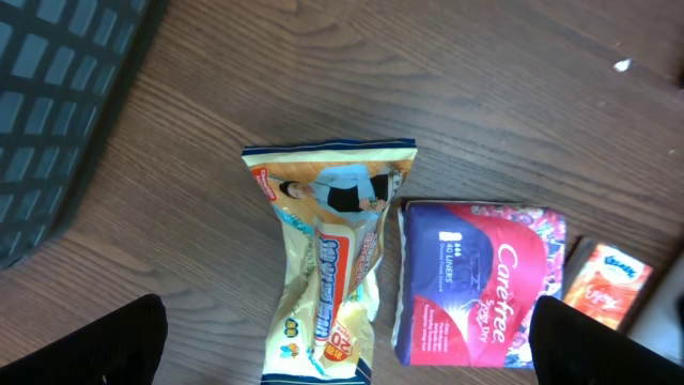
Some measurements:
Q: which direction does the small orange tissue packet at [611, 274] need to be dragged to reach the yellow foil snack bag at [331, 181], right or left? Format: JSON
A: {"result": "left"}
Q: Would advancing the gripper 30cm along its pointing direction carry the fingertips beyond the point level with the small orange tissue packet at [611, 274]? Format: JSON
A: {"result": true}
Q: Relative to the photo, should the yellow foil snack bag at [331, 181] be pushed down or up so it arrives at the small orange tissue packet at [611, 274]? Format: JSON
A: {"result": "down"}
